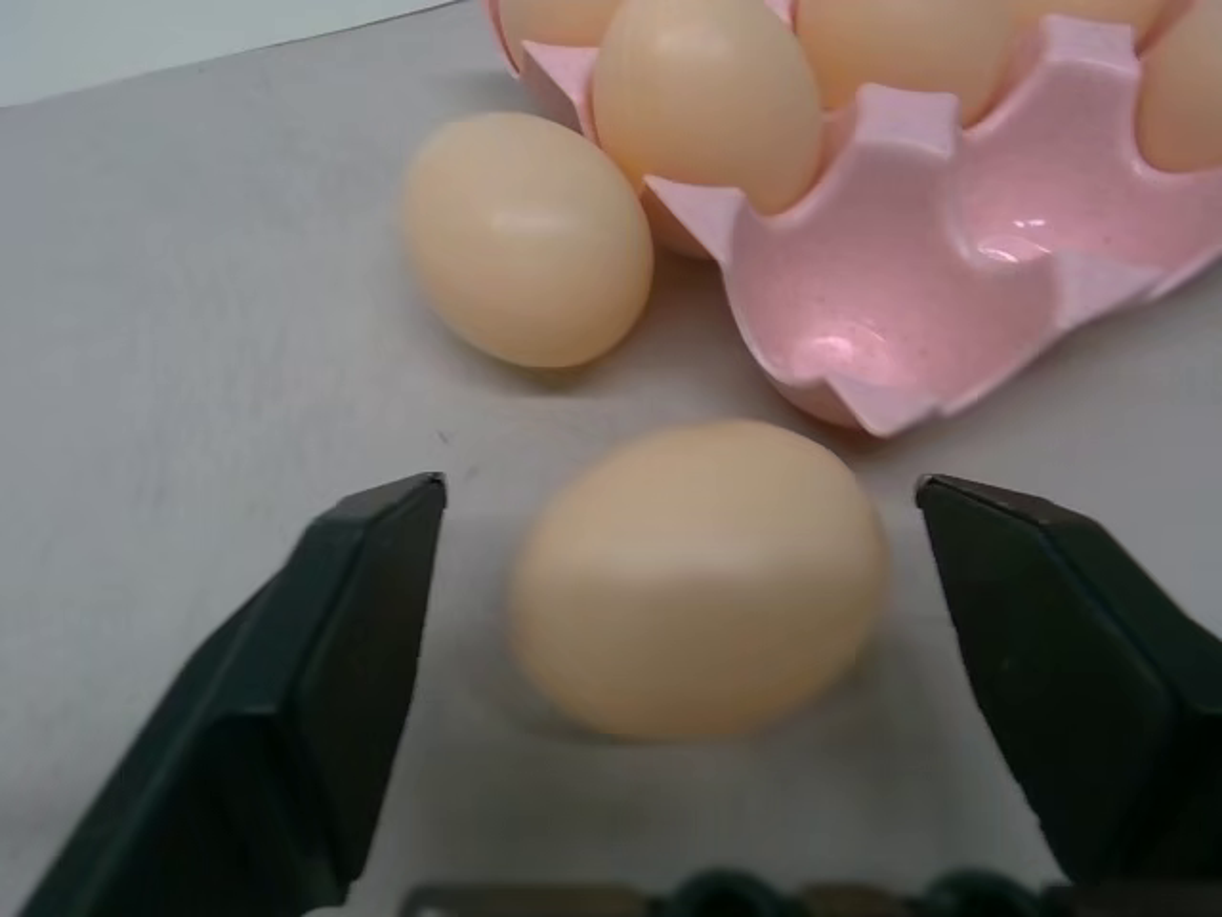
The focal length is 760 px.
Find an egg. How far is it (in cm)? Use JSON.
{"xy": [697, 587], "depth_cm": 8.6}
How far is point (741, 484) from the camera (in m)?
0.092
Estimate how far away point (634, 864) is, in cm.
9.5
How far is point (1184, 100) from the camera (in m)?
0.135
